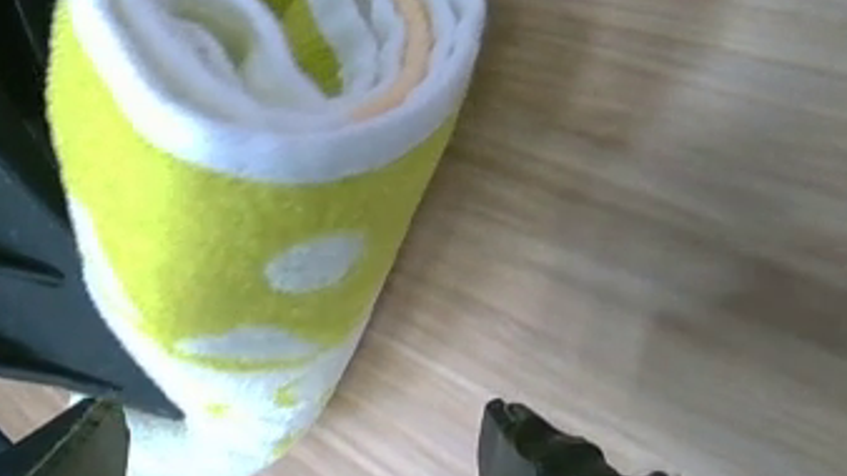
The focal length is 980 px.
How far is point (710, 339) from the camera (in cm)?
13.9
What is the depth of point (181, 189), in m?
0.131
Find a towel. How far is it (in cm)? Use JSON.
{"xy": [266, 43], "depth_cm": 13.5}
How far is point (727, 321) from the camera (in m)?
0.136
